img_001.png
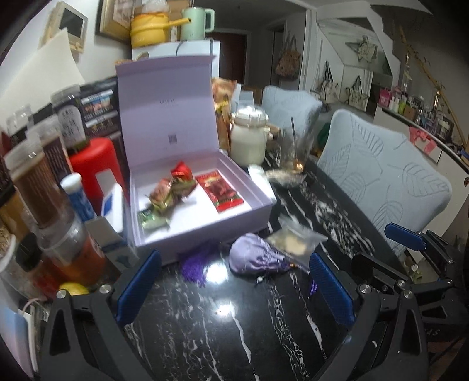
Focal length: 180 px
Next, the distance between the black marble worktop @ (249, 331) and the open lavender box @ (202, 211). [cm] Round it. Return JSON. {"result_cm": 23}
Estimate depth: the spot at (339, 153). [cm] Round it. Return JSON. {"result_cm": 49}
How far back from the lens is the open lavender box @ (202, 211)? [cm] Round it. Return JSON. {"result_cm": 34}
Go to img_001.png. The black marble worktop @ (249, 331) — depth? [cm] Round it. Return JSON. {"result_cm": 18}
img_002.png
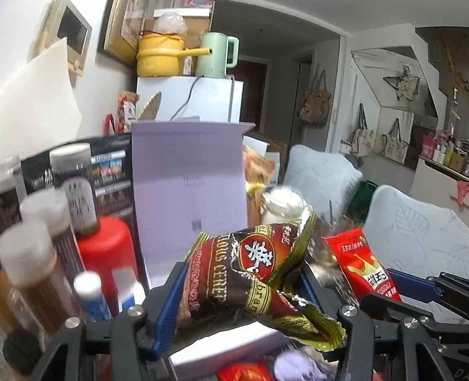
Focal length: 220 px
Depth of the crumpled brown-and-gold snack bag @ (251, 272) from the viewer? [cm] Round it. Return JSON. {"result_cm": 8}
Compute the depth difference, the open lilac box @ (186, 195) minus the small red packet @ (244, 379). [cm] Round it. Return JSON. {"result_cm": 21}
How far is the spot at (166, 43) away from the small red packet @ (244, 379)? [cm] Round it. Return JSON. {"result_cm": 113}
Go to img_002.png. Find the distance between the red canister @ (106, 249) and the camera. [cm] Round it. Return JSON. {"result_cm": 25}
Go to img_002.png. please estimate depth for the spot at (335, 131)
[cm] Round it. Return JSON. {"result_cm": 191}
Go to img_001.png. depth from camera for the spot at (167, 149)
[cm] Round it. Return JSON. {"result_cm": 38}
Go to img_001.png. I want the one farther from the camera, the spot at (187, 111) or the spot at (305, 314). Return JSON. {"result": "spot at (187, 111)"}
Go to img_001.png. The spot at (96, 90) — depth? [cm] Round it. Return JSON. {"result_cm": 25}
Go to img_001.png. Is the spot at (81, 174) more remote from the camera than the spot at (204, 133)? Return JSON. {"result": false}
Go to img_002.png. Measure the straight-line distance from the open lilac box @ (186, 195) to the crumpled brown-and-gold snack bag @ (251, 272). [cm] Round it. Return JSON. {"result_cm": 34}
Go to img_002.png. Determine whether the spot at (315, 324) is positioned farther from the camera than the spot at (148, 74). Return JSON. {"result": false}
